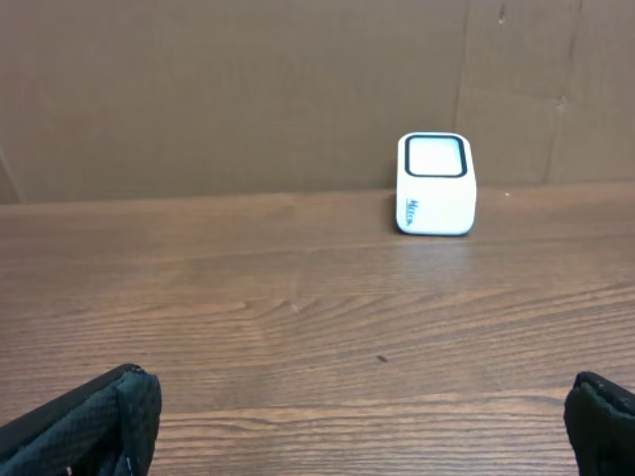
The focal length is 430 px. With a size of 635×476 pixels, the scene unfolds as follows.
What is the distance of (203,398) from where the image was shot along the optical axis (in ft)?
1.028

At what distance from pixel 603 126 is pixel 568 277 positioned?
0.986 ft

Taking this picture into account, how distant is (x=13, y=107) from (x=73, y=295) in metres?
0.333

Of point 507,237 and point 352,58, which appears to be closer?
point 507,237

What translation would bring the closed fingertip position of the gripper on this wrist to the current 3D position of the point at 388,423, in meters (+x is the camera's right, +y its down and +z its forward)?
(0.039, 0.089, 0.186)

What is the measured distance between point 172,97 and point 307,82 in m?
0.181

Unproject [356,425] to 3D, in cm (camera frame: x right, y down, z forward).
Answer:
(2.6, 12.4, 28.2)

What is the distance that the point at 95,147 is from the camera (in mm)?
632

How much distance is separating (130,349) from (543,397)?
0.320m

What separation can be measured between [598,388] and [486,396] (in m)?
0.236

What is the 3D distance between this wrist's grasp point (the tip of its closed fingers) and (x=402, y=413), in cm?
21.6

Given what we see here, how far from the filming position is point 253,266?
46.3cm

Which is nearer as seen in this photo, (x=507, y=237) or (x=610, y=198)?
(x=507, y=237)

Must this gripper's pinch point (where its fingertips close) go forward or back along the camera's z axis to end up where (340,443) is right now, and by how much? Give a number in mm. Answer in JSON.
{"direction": "forward", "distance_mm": 177}

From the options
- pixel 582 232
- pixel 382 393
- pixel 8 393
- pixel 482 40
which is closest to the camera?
pixel 382 393

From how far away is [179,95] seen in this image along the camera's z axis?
1.937 feet

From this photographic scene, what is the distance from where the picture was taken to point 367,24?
1.741 feet

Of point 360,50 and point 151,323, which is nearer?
point 151,323

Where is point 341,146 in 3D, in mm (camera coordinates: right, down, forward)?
(36, -130, 608)

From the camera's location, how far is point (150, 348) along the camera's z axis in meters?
0.364

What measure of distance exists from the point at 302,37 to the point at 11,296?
42.8 centimetres

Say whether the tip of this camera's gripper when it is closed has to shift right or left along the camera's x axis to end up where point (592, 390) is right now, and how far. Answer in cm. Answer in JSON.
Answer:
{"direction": "right", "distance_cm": 4.7}

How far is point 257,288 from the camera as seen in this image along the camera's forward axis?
426mm

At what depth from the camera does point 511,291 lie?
39.1 centimetres

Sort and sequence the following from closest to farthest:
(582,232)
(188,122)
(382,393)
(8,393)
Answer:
(382,393)
(8,393)
(582,232)
(188,122)

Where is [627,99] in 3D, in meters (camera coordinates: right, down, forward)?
(0.428, -0.192, 0.551)

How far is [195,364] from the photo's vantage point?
0.344 metres
